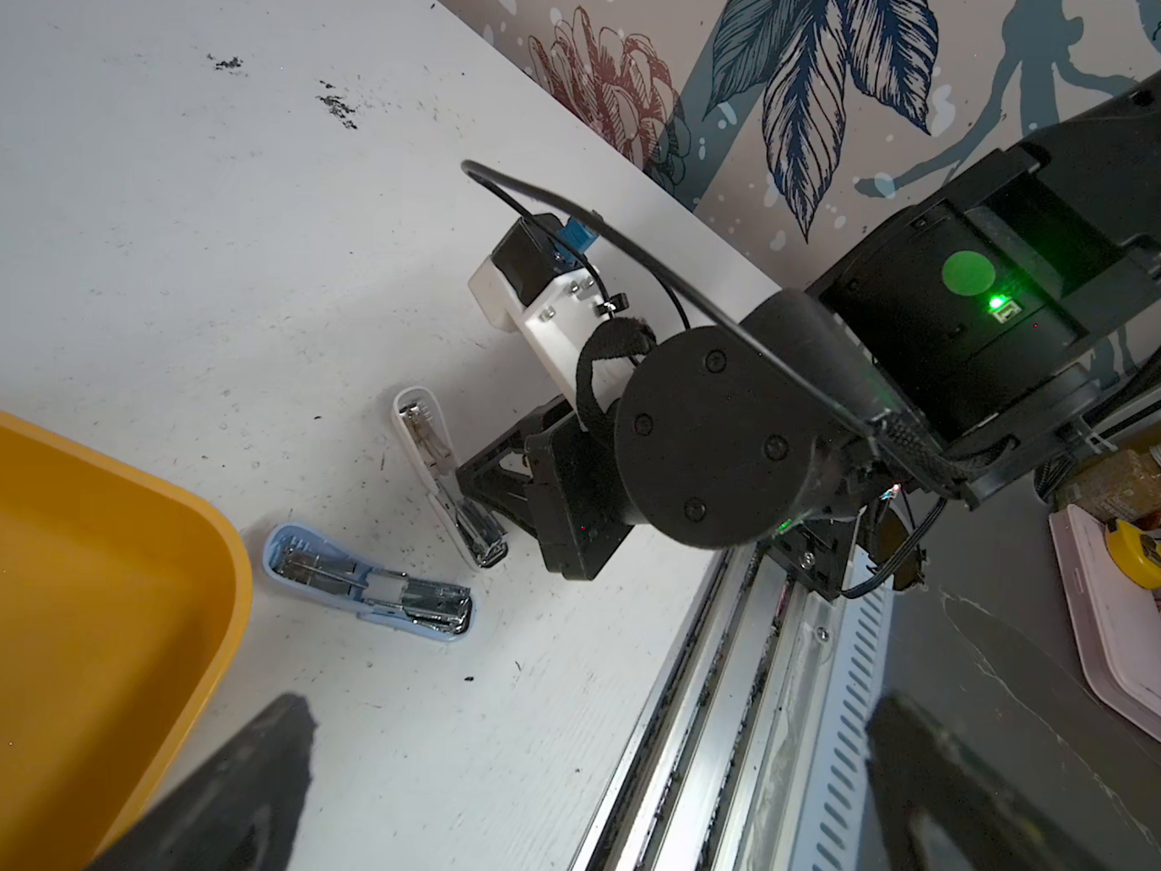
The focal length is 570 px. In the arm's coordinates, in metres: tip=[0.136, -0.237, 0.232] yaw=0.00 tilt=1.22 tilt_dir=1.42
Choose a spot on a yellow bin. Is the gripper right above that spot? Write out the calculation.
Yellow bin: pixel (14, 593)
Spot straight below the gripper: (382, 858)
Error right in the image ≈ -0.173 m
Error up in the image ≈ 0.082 m
Image right, in the arm's axes = (cos(yaw), sin(yaw)) = (cos(0.00), sin(0.00)) = (1.000, 0.000)
Image up, in the arm's axes = (-sin(yaw), cos(yaw)) = (0.000, 1.000)
Move = error right · image right + error up · image up = -0.173 · (1.000, 0.000) + 0.082 · (0.000, 1.000) = (-0.173, 0.082) m
Target = tip + move = (0.136, -0.237) + (-0.173, 0.082) = (-0.037, -0.155) m
Distance to move = √((-0.173)² + 0.082²) = 0.191 m
Lined up (within 0.02 m)? 0.191 ≥ 0.02, so no
